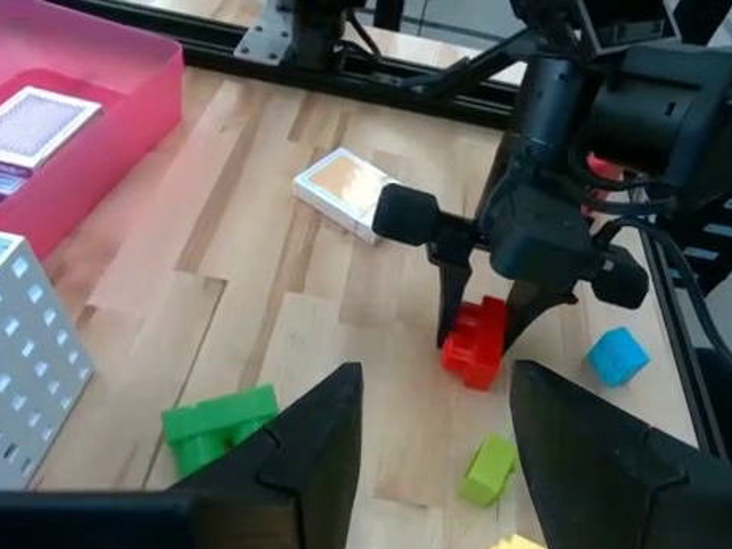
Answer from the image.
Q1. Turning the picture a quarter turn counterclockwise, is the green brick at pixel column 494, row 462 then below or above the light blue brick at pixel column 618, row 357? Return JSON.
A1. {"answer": "below"}

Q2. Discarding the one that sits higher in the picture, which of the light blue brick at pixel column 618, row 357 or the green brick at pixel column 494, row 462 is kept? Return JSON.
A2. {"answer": "the green brick"}

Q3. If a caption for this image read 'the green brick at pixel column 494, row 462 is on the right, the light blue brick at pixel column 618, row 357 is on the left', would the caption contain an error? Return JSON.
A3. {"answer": "yes"}

